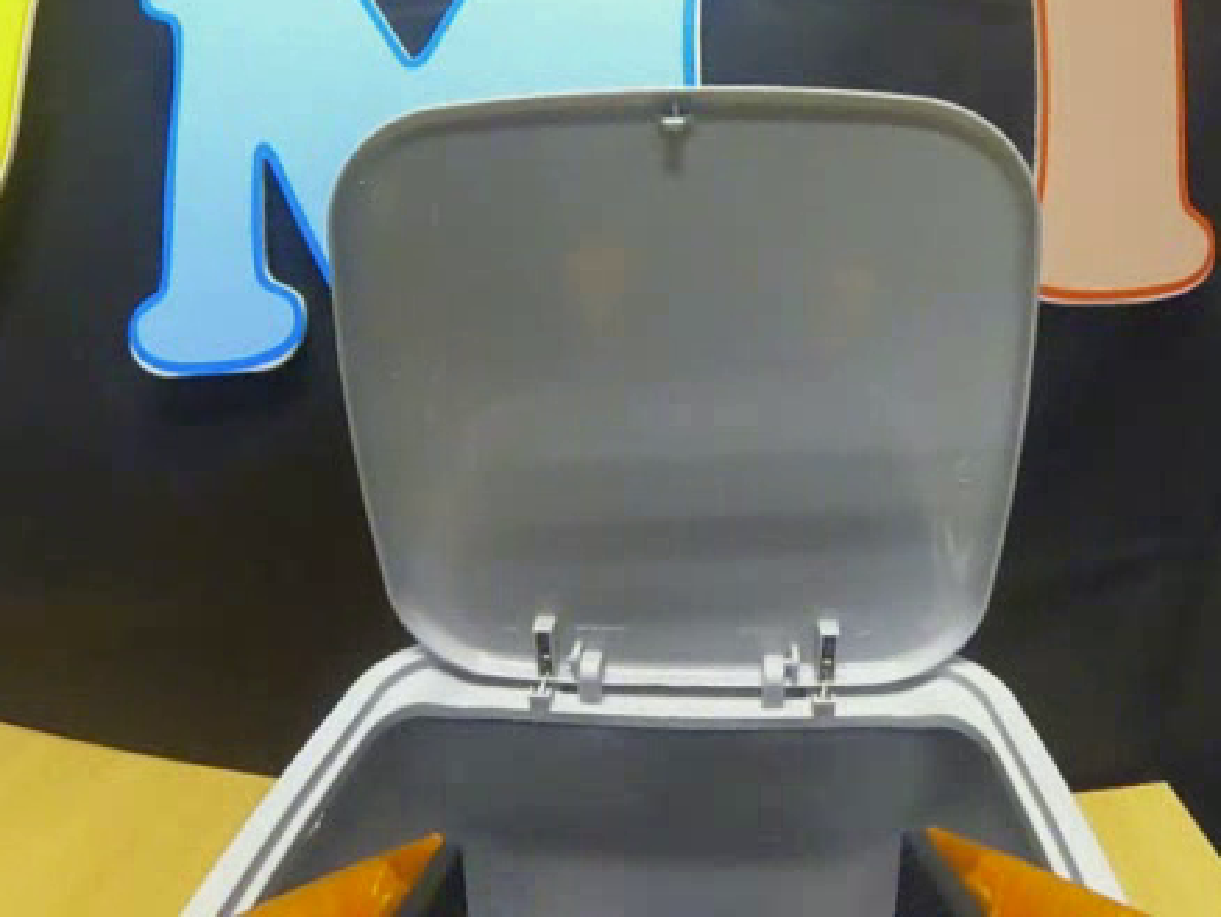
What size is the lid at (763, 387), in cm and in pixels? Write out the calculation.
True size ≈ 17.9 cm
Endpoints: (347, 387), (1027, 387)
Size in pixels = 1027 - 347 = 680 px
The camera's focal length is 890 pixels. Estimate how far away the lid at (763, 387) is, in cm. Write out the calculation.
Depth = focal length × true size / size in pixels = 890 × 17.9 / 680 = 23.4 cm
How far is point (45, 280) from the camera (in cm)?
44.3
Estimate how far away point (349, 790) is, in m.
0.22
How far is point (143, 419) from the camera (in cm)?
46.3
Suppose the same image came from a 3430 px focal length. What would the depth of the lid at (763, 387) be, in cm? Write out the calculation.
Depth = focal length × true size / size in pixels = 3430 × 17.9 / 680 = 90.3 cm
